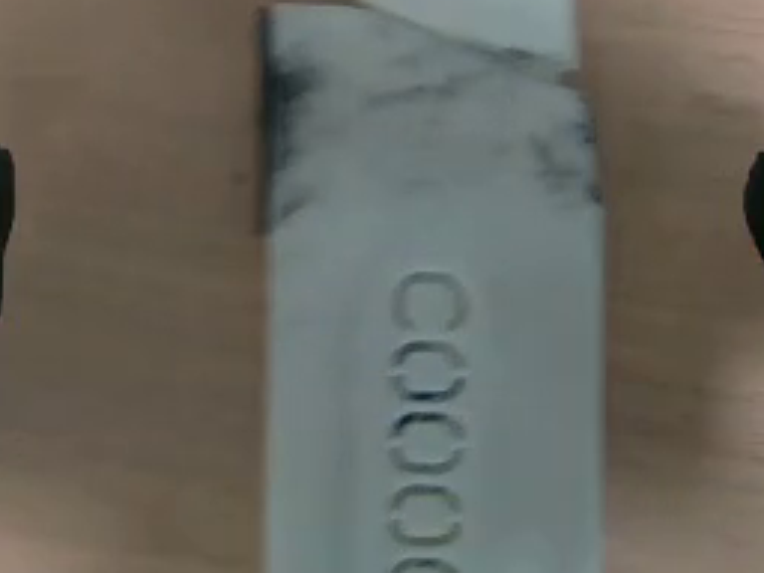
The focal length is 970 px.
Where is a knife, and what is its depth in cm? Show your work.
Pixel: (428, 207)
Edges: (264, 193), (598, 191)
Span in pixels = sqrt((598 - 264)^2 + (193 - 191)^2) = 334 px
True span ≈ 4.3 cm
Depth = focal length * true span / span in pixels = 970 * 4.3 / 334 = 12.5 cm
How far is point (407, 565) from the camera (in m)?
0.118
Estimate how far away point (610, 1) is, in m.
0.142
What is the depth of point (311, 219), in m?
0.121
